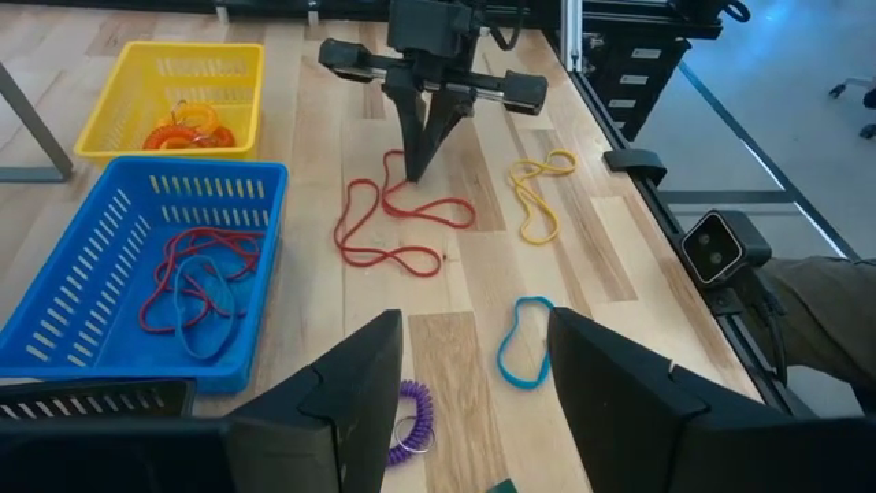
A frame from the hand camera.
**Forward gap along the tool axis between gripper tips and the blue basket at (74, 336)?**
Roughly 4.6 in.

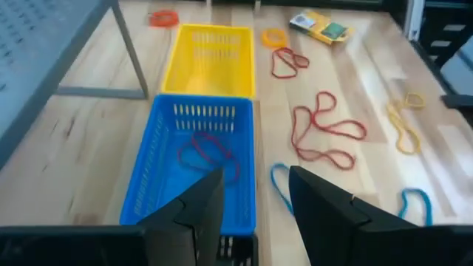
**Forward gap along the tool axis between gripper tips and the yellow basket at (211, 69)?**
Roughly 12.6 in.

